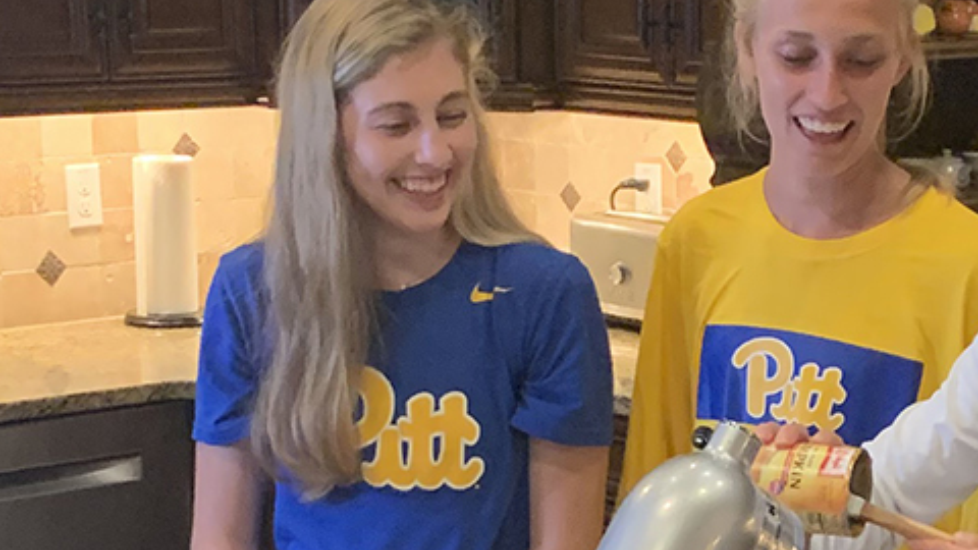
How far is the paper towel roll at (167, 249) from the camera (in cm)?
405.5
